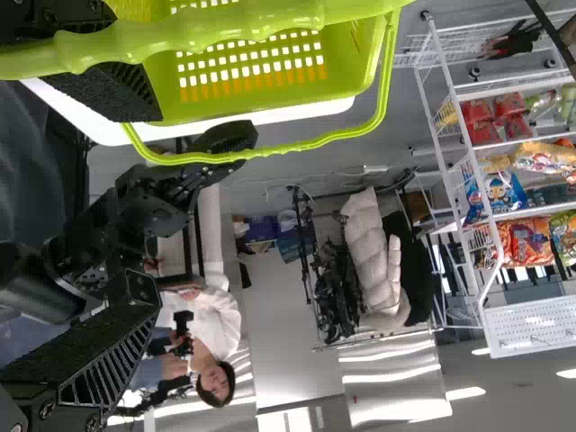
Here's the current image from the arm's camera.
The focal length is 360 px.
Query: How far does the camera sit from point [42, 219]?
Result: 113.3 centimeters
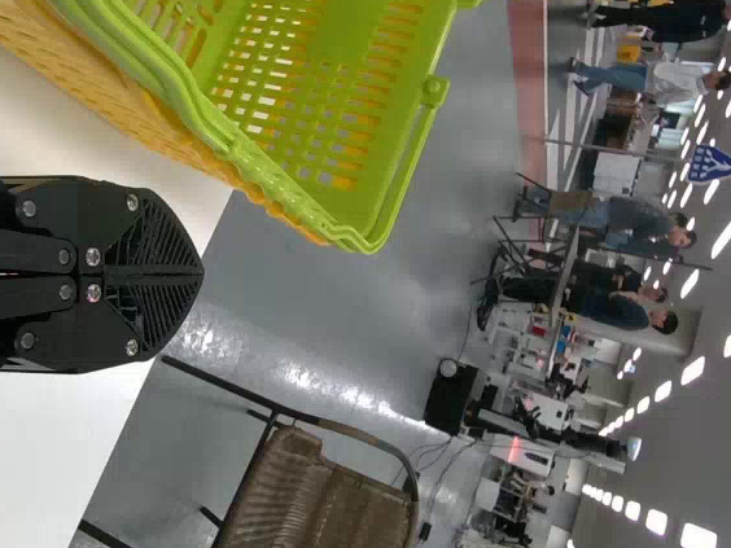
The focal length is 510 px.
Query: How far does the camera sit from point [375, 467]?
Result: 352.2 centimeters
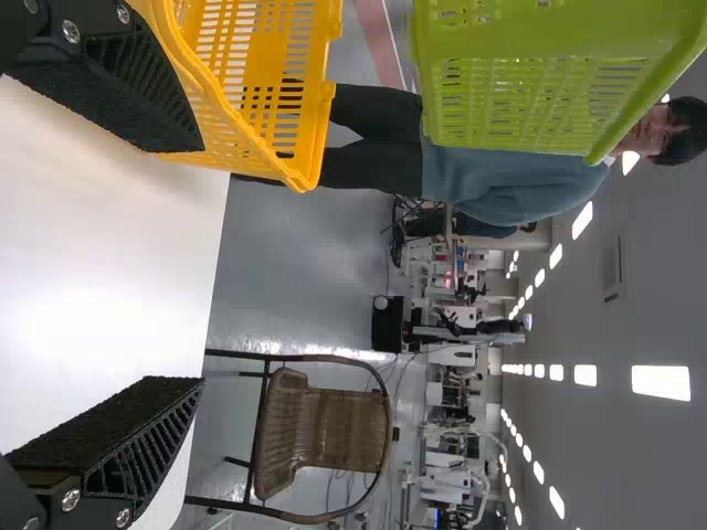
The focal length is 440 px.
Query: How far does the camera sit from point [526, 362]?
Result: 771.2 centimeters
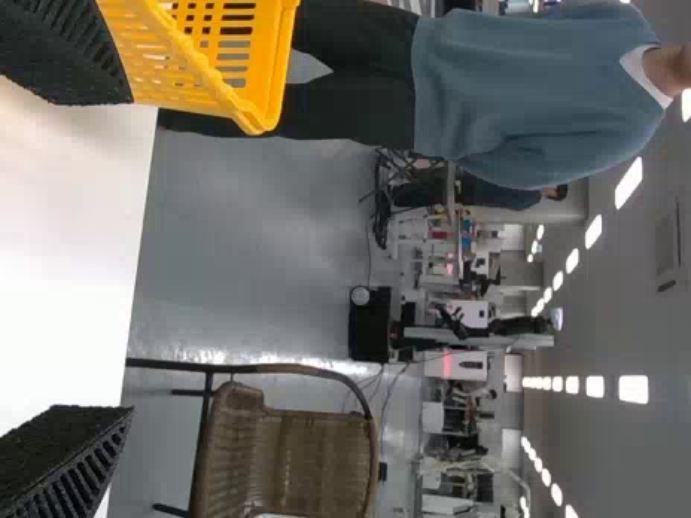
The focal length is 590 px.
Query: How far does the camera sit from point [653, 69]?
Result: 136.5 centimeters
